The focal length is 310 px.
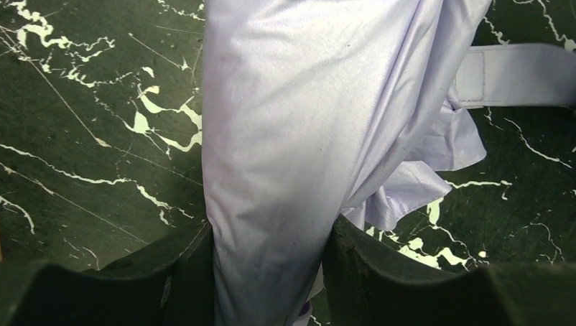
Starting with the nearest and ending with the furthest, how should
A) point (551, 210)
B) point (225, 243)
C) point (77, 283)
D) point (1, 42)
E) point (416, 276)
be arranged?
point (77, 283), point (416, 276), point (225, 243), point (1, 42), point (551, 210)

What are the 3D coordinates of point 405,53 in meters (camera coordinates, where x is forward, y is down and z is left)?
(0.113, -0.039, -0.042)

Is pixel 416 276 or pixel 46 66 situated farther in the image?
pixel 46 66

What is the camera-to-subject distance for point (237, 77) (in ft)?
0.327

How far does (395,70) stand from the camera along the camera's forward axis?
113mm

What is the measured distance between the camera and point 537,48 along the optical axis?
0.163m

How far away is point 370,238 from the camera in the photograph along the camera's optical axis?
97 millimetres

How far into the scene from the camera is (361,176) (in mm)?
121

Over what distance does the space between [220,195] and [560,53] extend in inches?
7.32

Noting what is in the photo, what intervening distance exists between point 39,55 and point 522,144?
0.247 meters

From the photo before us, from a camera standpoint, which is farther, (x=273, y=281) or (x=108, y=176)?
(x=108, y=176)

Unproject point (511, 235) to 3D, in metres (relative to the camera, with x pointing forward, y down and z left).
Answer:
(0.183, 0.042, -0.131)

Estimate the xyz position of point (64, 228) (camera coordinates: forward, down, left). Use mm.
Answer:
(142, 31, 106)

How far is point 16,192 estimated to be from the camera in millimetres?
137

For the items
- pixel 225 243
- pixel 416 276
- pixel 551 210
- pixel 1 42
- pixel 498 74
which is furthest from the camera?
pixel 551 210

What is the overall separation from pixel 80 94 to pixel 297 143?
0.105 metres

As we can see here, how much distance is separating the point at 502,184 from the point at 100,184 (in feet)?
0.696

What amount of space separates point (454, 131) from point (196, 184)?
0.430 ft

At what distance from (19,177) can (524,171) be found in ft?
0.855

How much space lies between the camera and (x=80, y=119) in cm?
13.7

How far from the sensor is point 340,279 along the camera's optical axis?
95 millimetres

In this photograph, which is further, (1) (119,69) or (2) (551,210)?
(2) (551,210)

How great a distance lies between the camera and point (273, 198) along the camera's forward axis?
0.105 metres
